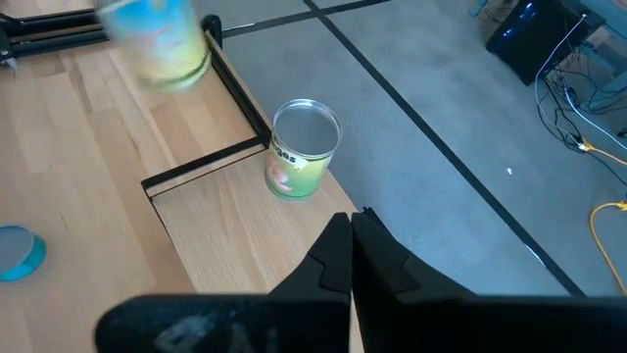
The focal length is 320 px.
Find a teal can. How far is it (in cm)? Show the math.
Position in the image: (23, 245)
Endpoints: (23, 226), (23, 277)
Span in pixels = 277 − 226 = 51 px
True span ≈ 6.3 cm
Depth = focal length × true span / span in pixels = 320 × 6.3 / 51 = 39.5 cm
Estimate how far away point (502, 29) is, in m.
2.396
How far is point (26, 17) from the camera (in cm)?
58.2
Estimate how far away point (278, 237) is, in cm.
34.6
